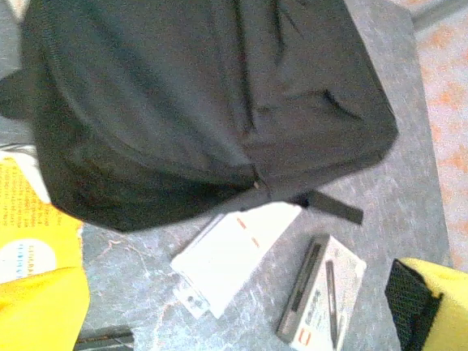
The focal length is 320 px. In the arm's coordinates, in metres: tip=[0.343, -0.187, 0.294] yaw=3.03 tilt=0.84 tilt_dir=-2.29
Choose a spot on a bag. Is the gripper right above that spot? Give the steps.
Bag: at (183, 91)
Going straight down, the gripper lands at: (94, 240)
Offset right in the picture ≈ 0.046 m
Offset up in the picture ≈ 0.128 m
Picture right, in the arm's axes = (cos(yaw), sin(yaw)) = (cos(3.03), sin(3.03)) = (-0.994, 0.111)
Picture up, in the arm's axes = (-sin(yaw), cos(yaw)) = (-0.111, -0.994)
Move = offset right · picture right + offset up · picture up = 0.046 · (-0.994, 0.111) + 0.128 · (-0.111, -0.994) = (-0.060, -0.122) m
Target = tip + move = (0.343, -0.187) + (-0.060, -0.122) = (0.283, -0.309) m
Length of the move = √((-0.060)² + (-0.122)²) = 0.136 m
Lined up (within 0.02 m)? 0.136 ≥ 0.02, so no
